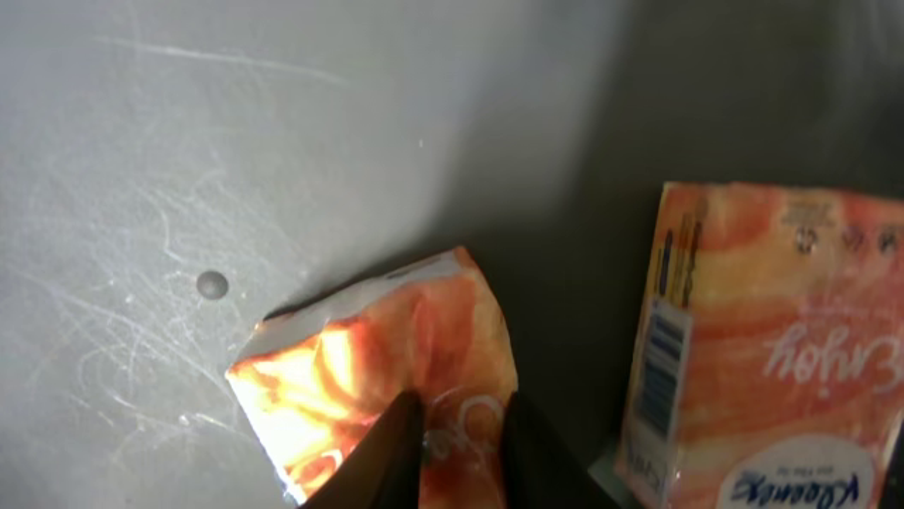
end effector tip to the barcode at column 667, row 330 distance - 2 inches
